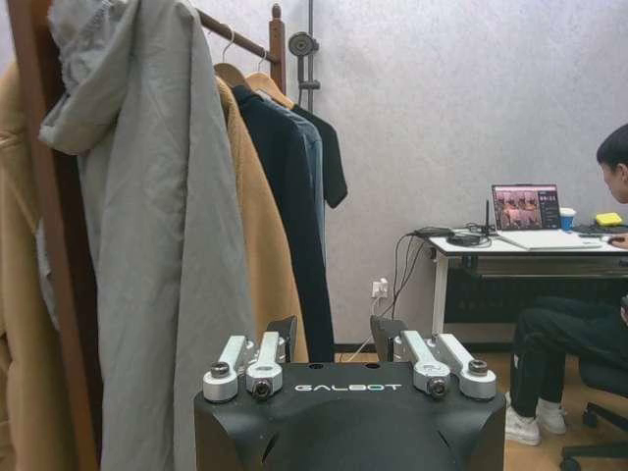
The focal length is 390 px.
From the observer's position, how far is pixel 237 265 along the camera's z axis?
0.419 metres

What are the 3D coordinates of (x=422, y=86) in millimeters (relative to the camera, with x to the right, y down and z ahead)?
(551, -792, 2004)

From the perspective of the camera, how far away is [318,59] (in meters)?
1.973

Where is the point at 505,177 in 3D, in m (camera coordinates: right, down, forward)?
(1.033, -0.340, 2.104)

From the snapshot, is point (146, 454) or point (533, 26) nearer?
point (146, 454)

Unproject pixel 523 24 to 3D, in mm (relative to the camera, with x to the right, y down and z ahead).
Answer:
(1048, -1090, 1948)

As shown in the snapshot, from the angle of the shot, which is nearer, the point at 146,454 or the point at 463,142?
the point at 146,454

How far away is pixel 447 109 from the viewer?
2.029 m

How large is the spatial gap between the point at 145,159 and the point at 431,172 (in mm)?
1882

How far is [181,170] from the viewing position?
1.338 feet

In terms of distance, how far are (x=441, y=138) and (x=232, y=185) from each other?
1.871m

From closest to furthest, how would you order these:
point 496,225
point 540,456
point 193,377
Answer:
1. point 193,377
2. point 540,456
3. point 496,225

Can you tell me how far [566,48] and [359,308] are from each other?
5.717ft

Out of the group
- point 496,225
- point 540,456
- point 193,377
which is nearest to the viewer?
point 193,377

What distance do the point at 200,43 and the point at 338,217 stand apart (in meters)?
1.758

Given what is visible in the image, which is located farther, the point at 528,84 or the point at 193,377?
the point at 528,84

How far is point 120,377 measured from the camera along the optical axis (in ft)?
1.403

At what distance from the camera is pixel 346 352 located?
2.285m

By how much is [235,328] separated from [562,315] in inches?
56.23

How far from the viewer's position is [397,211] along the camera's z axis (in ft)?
7.002

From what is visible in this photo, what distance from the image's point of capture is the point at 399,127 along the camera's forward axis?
204.4 cm

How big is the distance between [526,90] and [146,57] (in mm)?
2127

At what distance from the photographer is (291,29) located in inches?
75.78
